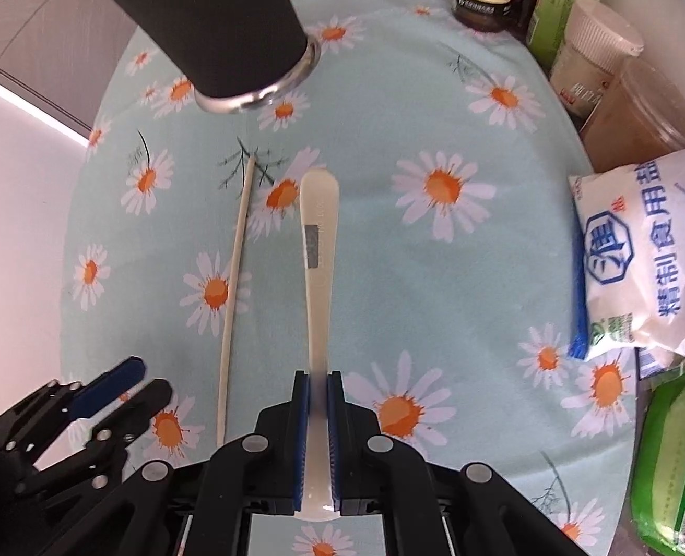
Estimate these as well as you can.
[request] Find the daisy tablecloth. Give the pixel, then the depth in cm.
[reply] (423, 292), 18.1 centimeters
